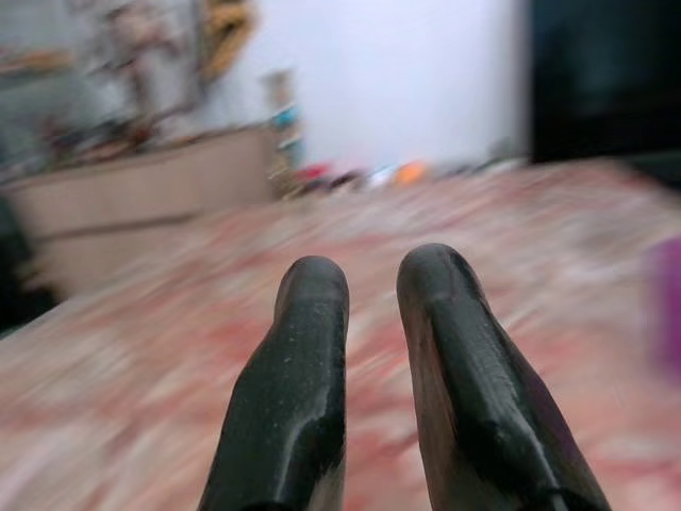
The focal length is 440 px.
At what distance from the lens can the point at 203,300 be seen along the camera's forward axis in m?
0.522

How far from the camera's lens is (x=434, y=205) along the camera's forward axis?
830 mm

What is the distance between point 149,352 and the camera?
0.420 m

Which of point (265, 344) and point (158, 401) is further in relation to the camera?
point (158, 401)

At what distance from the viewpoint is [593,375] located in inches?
11.47

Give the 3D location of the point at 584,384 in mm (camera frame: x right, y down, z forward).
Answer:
(158, 86, 284)

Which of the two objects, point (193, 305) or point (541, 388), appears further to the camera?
point (193, 305)

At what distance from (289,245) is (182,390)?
1.257 feet

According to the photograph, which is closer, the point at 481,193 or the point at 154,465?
the point at 154,465

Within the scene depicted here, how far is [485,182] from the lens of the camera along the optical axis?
92.8cm

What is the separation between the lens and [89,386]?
37.8 centimetres

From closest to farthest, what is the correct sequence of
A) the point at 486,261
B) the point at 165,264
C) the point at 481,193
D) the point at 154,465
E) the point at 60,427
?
the point at 154,465 → the point at 60,427 → the point at 486,261 → the point at 165,264 → the point at 481,193

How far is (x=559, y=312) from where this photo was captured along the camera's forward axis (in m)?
0.374

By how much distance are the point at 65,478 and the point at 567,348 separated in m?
0.358

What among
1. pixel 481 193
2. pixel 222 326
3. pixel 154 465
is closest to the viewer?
pixel 154 465

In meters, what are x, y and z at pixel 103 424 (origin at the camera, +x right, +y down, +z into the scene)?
(-0.181, 0.128, 0.325)

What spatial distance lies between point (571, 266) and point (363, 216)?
42.2cm

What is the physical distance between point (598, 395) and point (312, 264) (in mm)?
259

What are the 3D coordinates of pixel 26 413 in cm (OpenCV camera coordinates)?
(-26.1, 13.1, 35.5)

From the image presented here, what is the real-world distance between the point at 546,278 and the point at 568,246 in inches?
4.04

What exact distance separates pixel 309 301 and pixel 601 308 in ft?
1.226

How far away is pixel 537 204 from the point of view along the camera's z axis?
768mm

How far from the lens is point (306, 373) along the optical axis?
62 millimetres
